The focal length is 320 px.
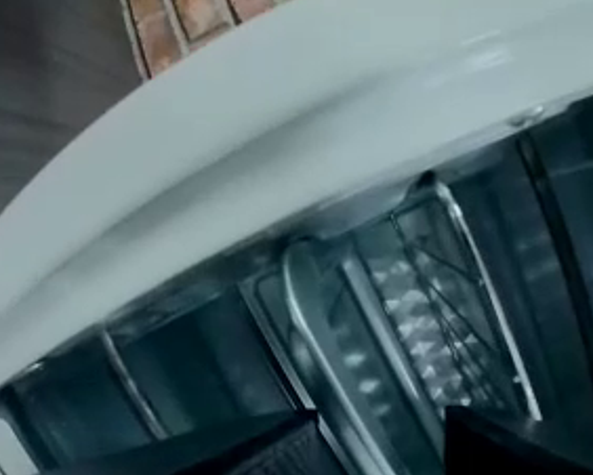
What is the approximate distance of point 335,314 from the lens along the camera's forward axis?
0.773 ft

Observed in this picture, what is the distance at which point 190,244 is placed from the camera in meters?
0.058

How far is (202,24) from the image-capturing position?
339 mm

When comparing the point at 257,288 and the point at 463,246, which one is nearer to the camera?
the point at 463,246

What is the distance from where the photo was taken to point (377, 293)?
0.754ft

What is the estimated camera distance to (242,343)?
0.970 ft

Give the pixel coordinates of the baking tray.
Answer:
(348,377)

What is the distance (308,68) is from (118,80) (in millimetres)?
349

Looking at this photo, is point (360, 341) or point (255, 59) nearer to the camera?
point (255, 59)

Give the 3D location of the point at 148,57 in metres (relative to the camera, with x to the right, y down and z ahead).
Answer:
(-0.183, -0.210, 0.353)

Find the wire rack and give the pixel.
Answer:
(442, 318)

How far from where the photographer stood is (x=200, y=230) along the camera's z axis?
5.4 centimetres

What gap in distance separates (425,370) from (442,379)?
1.7cm

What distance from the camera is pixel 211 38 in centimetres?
33.8

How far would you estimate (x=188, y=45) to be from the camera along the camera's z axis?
1.125 ft

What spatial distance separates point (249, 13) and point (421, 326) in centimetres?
37.2

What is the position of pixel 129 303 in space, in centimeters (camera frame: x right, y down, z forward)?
(-4.0, 1.5, 7.3)

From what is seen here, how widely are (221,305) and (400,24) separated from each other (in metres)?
0.288

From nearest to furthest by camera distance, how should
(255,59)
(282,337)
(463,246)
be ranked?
(255,59)
(463,246)
(282,337)
